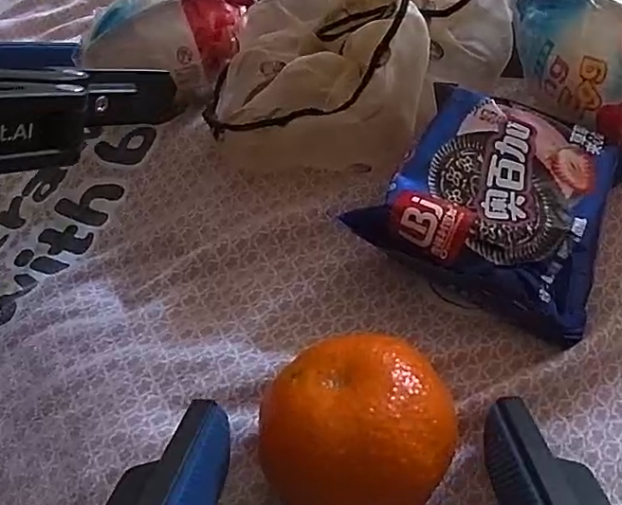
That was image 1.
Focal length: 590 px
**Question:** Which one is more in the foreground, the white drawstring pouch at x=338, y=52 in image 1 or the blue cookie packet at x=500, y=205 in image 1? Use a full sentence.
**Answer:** Comparing how far the white drawstring pouch at x=338, y=52 in image 1 and the blue cookie packet at x=500, y=205 in image 1 are from the camera, the nearer is the blue cookie packet.

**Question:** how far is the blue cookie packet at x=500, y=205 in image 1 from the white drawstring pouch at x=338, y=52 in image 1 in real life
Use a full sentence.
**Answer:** The white drawstring pouch at x=338, y=52 in image 1 and the blue cookie packet at x=500, y=205 in image 1 sit about 3 in from each other.

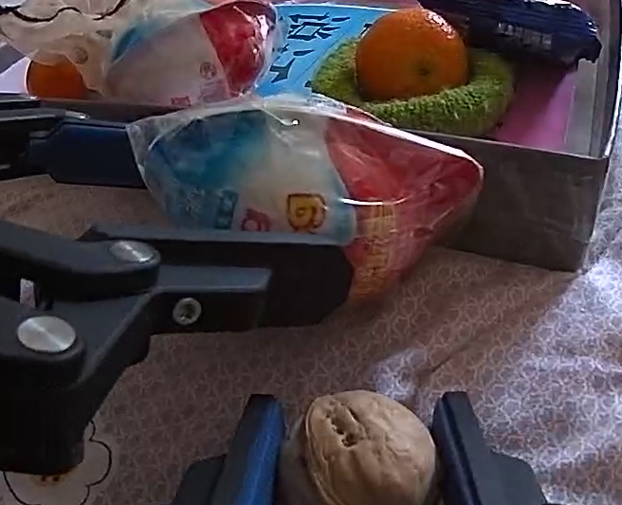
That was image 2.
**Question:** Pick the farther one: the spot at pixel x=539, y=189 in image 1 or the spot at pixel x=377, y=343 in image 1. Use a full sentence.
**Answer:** Given the spot at pixel x=539, y=189 in image 1 and the spot at pixel x=377, y=343 in image 1, the farther one from the lens is the spot at pixel x=539, y=189 in image 1.

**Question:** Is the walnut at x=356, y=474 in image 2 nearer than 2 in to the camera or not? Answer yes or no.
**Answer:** No.

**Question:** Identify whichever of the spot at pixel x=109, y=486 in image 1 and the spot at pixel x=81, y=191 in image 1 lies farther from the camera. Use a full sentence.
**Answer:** Of the spot at pixel x=109, y=486 in image 1 and the spot at pixel x=81, y=191 in image 1, the more remote from the camera is the spot at pixel x=81, y=191 in image 1.

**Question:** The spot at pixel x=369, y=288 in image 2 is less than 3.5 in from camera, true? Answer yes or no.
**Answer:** No.

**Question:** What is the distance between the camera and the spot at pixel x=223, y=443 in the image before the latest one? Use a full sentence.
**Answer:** From where the picture was taken, the spot at pixel x=223, y=443 in the image before the latest one is about 4 in away.

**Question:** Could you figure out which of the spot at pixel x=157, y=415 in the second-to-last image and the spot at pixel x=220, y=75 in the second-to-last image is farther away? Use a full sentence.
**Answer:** Checking the spot at pixel x=157, y=415 in the second-to-last image against the spot at pixel x=220, y=75 in the second-to-last image, the farther from the camera turns out to be the spot at pixel x=220, y=75 in the second-to-last image.

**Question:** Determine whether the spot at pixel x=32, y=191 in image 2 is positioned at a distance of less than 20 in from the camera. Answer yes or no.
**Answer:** Yes.

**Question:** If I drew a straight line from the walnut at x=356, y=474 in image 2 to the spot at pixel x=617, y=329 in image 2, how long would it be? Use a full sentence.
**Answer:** The direct distance between the walnut at x=356, y=474 in image 2 and the spot at pixel x=617, y=329 in image 2 works out to 3 in.

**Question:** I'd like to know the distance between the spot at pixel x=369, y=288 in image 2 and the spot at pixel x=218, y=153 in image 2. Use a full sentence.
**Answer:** The 3D distance between the spot at pixel x=369, y=288 in image 2 and the spot at pixel x=218, y=153 in image 2 comes to 2 in.

